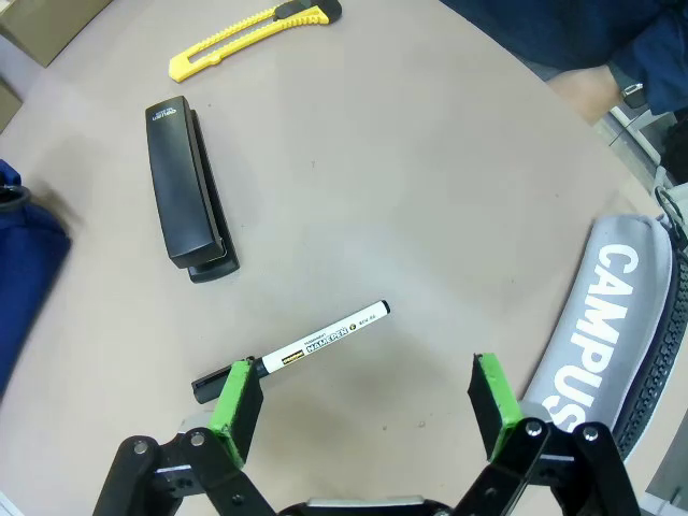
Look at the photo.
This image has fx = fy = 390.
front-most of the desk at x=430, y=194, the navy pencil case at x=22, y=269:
The navy pencil case.
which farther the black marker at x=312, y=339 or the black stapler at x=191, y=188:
The black marker.
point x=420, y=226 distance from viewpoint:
26.6 centimeters.
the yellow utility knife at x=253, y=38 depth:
26.1 centimeters.
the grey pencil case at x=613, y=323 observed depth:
24.2 centimeters.
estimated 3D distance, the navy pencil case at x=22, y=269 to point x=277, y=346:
18.1 centimeters.
